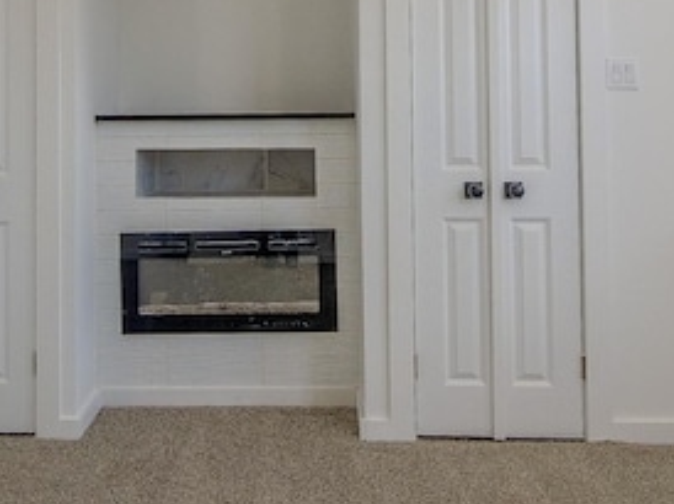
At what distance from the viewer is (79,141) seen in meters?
2.39

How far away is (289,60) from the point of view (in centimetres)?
308

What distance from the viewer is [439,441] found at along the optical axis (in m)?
2.56

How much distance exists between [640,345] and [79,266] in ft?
6.94

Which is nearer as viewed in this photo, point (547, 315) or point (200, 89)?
point (547, 315)

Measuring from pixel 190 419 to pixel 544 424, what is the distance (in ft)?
4.35

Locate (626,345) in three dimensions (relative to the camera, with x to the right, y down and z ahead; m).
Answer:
(1.02, 0.31, 2.61)

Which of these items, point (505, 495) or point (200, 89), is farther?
point (200, 89)

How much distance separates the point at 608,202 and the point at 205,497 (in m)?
1.73

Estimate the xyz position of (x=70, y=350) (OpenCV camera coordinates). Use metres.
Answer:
(-1.02, 0.36, 2.41)

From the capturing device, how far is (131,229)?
8.67 feet

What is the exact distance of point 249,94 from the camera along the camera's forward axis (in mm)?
3081

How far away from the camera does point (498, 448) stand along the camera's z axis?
2521 millimetres

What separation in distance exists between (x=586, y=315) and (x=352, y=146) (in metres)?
1.06

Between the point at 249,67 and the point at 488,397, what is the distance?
1.79 meters

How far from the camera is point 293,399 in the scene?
280 centimetres

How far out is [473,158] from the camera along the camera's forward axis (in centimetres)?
245

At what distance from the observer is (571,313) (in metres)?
2.56

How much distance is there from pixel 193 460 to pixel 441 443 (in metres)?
0.89

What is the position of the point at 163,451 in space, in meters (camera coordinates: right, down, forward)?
(-0.63, 0.69, 2.36)
